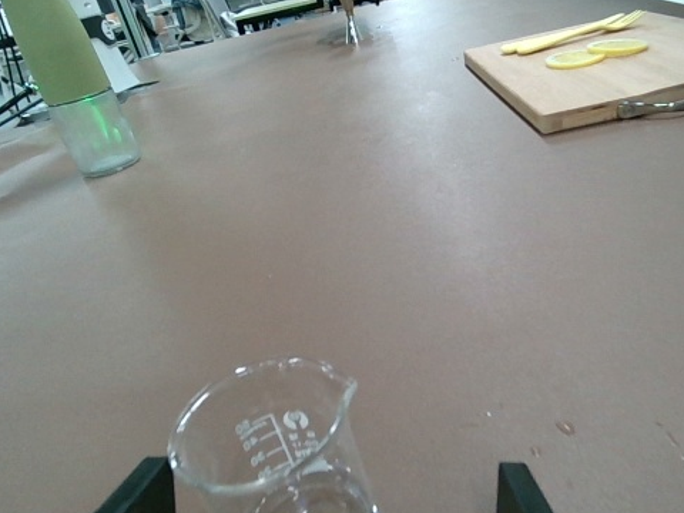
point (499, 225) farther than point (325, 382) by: 4 inches
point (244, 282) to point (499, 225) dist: 6 inches
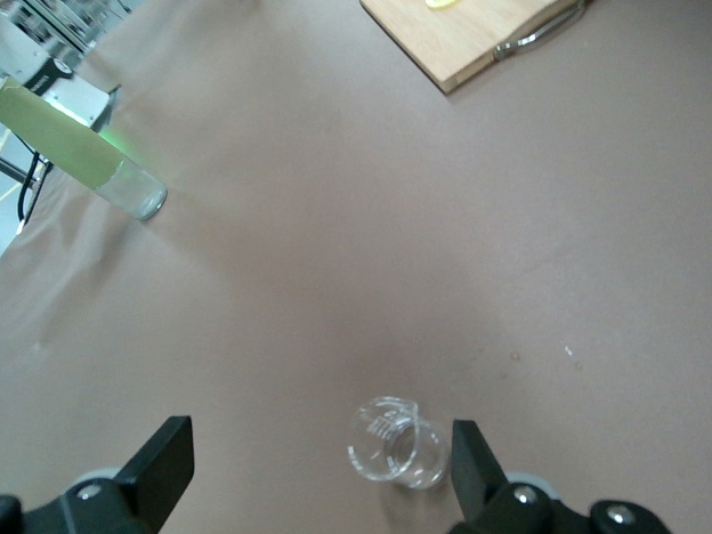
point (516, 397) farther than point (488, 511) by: 8 inches
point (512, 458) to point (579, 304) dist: 4 inches
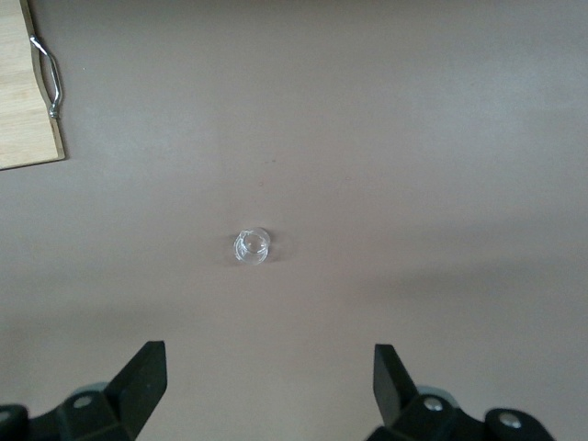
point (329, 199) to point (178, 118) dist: 10 inches
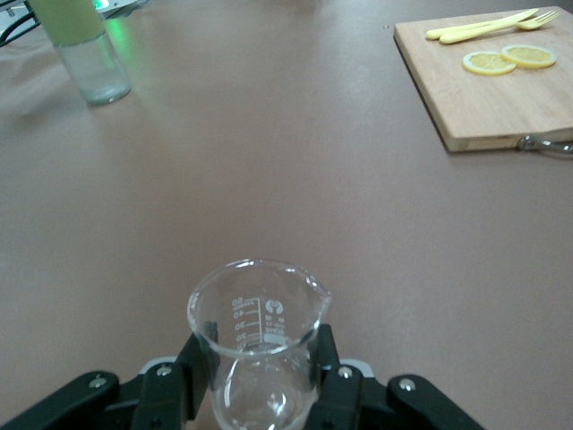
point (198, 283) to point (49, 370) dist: 4 inches
